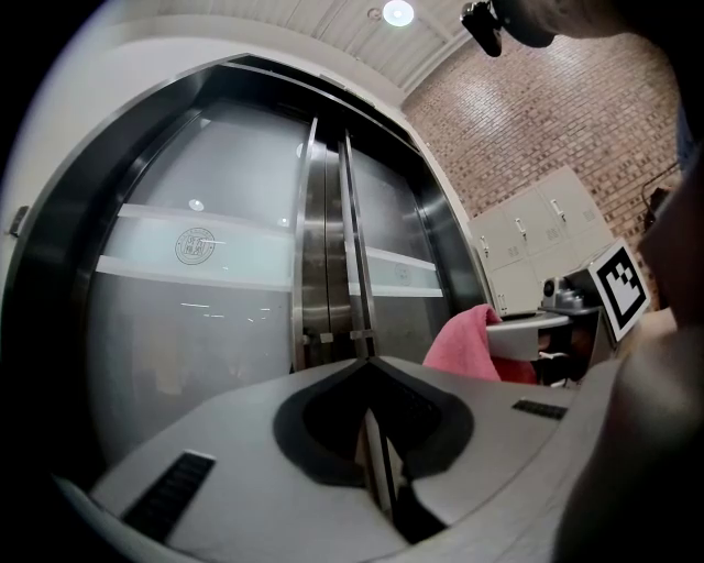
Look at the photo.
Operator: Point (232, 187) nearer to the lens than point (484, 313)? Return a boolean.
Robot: False
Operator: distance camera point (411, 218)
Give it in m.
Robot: 1.147 meters.
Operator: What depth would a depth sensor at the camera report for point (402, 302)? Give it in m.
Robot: 0.791 meters.
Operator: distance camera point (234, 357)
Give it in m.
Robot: 0.372 meters.
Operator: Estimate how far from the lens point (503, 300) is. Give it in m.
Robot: 0.886 meters.
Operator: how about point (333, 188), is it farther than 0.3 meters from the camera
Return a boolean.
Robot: True
